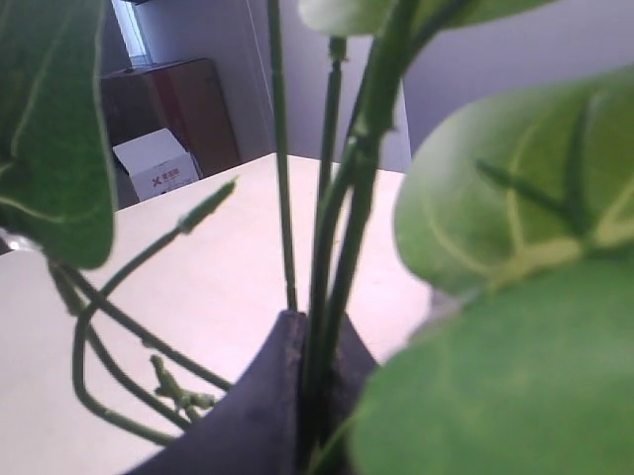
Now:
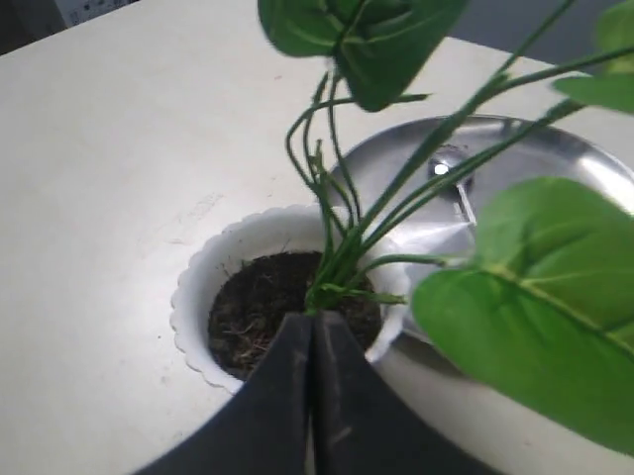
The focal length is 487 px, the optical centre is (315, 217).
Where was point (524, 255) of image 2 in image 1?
moved
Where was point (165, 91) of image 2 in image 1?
[218, 233]
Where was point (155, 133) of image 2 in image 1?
[196, 278]
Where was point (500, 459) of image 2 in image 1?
out of view
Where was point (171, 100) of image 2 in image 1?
[222, 242]
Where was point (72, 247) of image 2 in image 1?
[59, 427]
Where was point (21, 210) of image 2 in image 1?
[20, 371]
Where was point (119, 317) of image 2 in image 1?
out of view
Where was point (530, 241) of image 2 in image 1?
moved
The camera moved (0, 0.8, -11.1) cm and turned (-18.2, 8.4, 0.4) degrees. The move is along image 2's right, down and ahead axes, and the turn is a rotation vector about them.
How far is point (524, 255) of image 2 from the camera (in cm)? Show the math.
Same point in image 1: it moved, so can't triangulate
Estimated depth ≈ 14.1 cm
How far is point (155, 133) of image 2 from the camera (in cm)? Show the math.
Same point in image 1: (196, 278)
Lens distortion: small
Without the rotation = (196, 278) rotated by (18.2, -8.4, -0.4) degrees = (114, 122)
Shift in x = 114 - 155 = -41 px
Pixels from centre = 114 - 315 = -201 px
Depth = (focal length · move right - pixels from centre · move ahead) / shift = (487 · 0 - (-201) · (-11.1)) / (-41) = (0 - 2231.1) / (-41) = -2231.1 / (-41) = 54.4 cm
